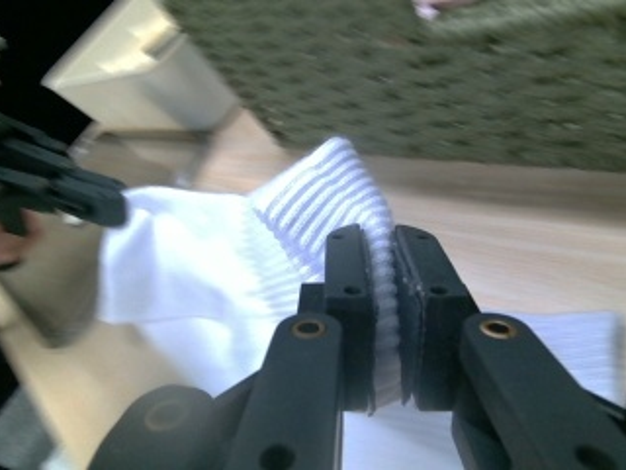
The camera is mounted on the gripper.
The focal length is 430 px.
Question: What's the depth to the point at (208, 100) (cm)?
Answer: 35.5 centimetres.

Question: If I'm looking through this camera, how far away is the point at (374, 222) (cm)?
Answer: About 11.3 centimetres.

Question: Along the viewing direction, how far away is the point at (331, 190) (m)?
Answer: 0.130 metres.

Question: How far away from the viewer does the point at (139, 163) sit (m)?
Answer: It's about 0.428 metres away.

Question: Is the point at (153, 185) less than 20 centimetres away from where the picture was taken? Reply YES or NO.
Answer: NO.

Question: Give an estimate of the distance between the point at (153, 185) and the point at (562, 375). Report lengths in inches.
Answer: Somewhere around 14.9 inches.

